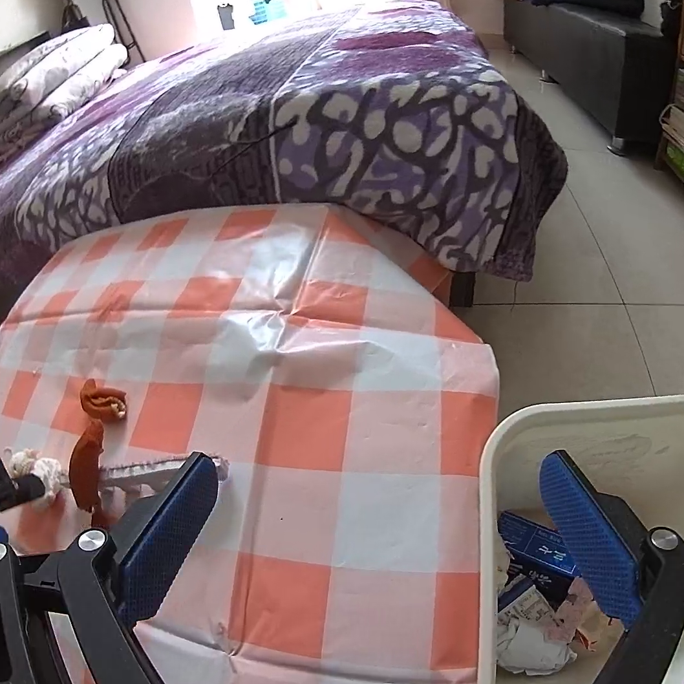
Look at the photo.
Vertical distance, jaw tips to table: 95mm.
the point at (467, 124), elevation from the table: 51mm.
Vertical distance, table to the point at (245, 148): 45mm.
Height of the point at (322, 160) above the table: 20mm.
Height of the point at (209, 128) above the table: 74mm.
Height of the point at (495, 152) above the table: 22mm.
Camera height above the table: 220mm.
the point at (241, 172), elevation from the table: 19mm.
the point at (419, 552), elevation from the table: 0mm.
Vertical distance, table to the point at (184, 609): 0mm.
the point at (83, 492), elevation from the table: 29mm.
